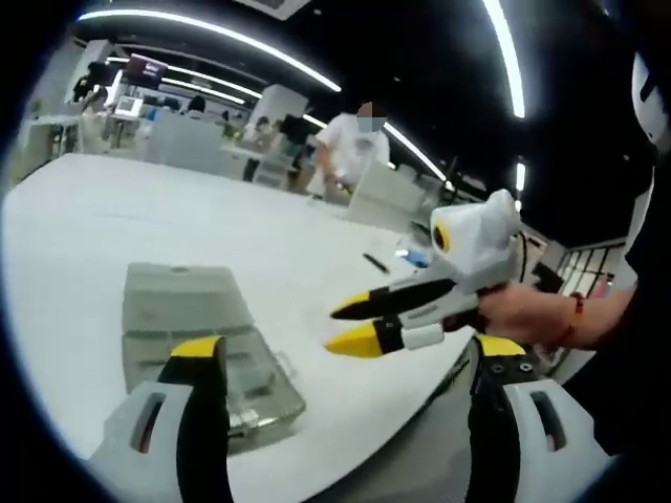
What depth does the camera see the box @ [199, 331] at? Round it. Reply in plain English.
Around 0.2m.
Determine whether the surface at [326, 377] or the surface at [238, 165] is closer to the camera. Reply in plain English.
Closer: the surface at [326, 377]
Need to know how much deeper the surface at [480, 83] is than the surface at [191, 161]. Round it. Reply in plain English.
Just about 1.1m.
